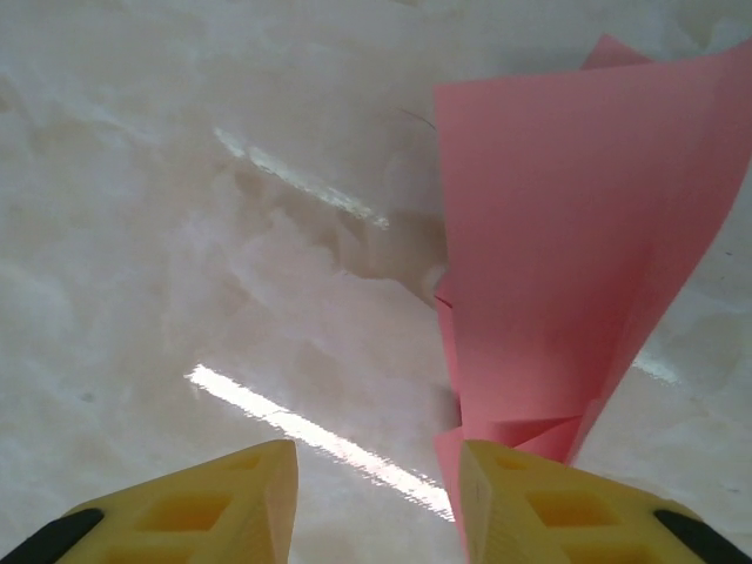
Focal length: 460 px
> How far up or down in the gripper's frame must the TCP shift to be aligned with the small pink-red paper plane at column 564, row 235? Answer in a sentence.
The up/down offset of the small pink-red paper plane at column 564, row 235 from the tool axis, in the tool frame, is 2.4 cm up.
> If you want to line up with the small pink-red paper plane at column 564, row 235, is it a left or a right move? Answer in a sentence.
The small pink-red paper plane at column 564, row 235 lies to the gripper's right.
